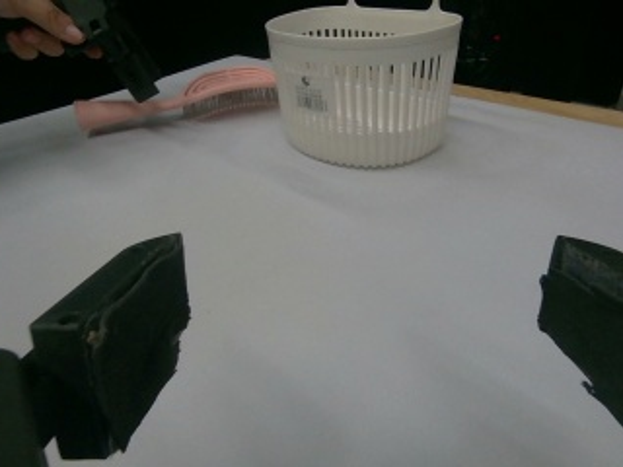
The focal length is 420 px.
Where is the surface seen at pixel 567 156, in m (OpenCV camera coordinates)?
(0.207, -0.062, 0.335)

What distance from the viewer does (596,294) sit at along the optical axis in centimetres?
7.3

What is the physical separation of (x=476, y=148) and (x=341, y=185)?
0.127 m

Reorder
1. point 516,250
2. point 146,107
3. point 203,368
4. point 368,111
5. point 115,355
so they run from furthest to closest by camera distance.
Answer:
point 146,107, point 368,111, point 516,250, point 203,368, point 115,355

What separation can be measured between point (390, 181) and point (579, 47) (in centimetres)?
162.8

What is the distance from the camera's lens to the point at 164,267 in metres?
0.082

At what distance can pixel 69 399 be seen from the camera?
65 mm

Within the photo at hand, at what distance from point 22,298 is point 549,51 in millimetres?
1939

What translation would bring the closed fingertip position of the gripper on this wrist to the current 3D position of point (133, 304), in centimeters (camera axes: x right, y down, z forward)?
(-4.1, 0.6, -4.0)

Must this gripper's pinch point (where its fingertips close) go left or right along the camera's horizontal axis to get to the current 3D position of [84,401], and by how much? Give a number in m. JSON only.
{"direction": "left", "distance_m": 0.046}

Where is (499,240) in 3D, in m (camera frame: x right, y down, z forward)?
(0.115, 0.004, 0.257)

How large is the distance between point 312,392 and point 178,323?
113 mm

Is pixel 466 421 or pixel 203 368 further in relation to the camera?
pixel 203 368

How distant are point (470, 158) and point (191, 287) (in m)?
0.242

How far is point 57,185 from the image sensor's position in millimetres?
366

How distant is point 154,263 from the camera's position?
8.0cm

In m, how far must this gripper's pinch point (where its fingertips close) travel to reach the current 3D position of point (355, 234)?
0.163

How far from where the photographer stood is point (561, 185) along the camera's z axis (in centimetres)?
30.1

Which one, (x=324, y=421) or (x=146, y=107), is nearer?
(x=324, y=421)

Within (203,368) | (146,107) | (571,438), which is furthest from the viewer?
(146,107)

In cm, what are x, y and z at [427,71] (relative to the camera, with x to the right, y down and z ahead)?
(8.3, -11.7, 30.1)

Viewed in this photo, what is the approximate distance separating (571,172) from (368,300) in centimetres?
20.7

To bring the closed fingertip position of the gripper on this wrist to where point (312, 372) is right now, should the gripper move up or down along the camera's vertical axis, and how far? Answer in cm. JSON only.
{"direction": "down", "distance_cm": 5.7}

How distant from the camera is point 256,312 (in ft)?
0.744

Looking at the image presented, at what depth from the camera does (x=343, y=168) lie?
13.75 inches

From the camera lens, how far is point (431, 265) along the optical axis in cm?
24.4

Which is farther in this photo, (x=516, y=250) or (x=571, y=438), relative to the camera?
(x=516, y=250)
